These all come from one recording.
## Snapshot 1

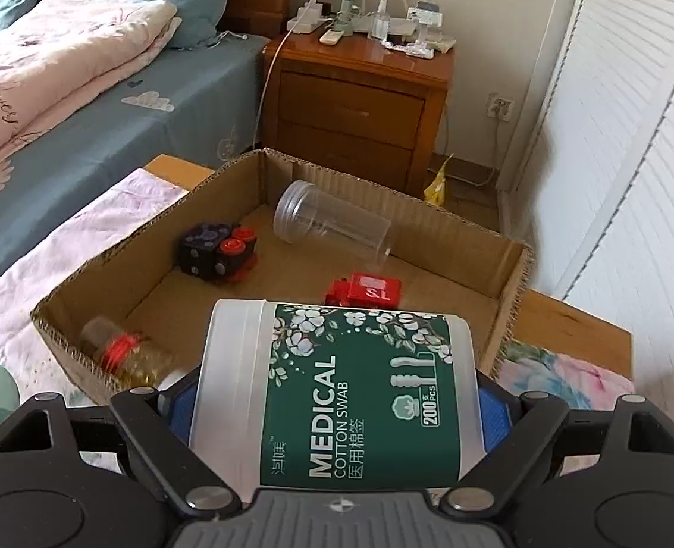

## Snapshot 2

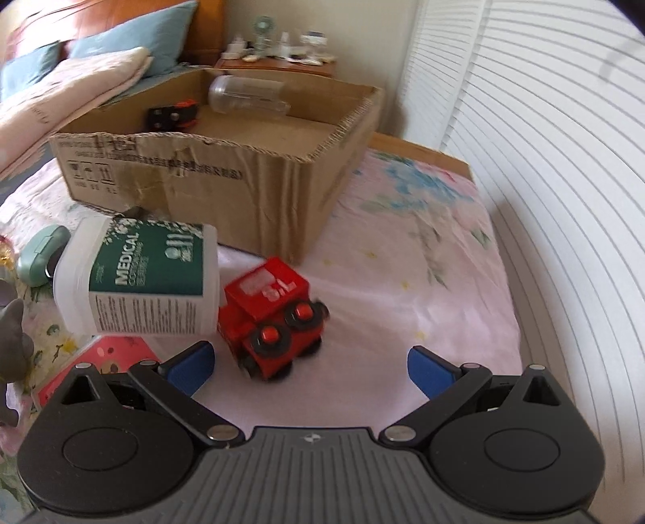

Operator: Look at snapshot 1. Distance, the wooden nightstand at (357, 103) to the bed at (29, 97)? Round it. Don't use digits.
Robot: Seventy-seven centimetres.
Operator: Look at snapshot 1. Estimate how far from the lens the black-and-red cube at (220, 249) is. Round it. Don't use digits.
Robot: Thirty-two centimetres.
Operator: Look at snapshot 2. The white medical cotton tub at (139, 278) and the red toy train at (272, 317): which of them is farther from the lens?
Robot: The red toy train.
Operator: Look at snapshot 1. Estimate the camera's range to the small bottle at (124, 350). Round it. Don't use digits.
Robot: Twenty-four centimetres.
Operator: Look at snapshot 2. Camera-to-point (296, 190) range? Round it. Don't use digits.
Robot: Fifteen centimetres.
